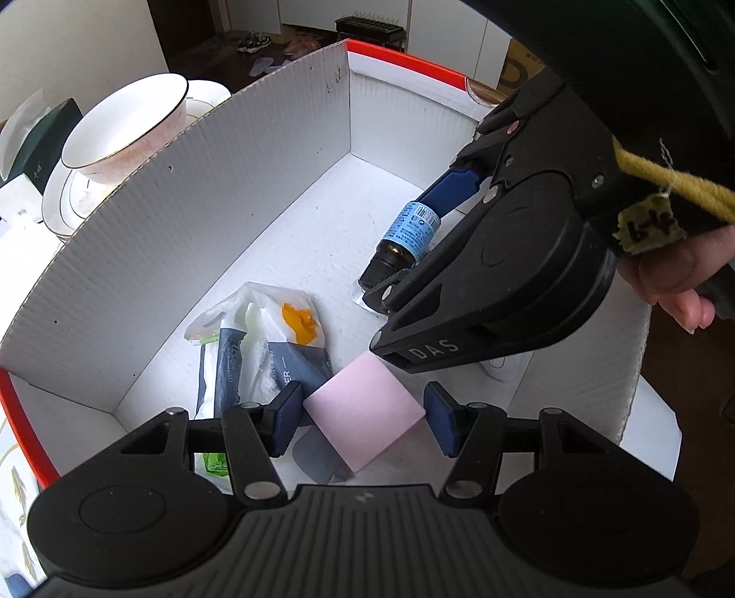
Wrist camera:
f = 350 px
distance from camera to the white box located at (327, 144)? (Unit: inches)
9.5
Planning a pinch grasp on the pink block: how wide is it? (Unit: inches)
1.5
Could you estimate how far the pink block is from the camera? (Unit: inches)
5.5
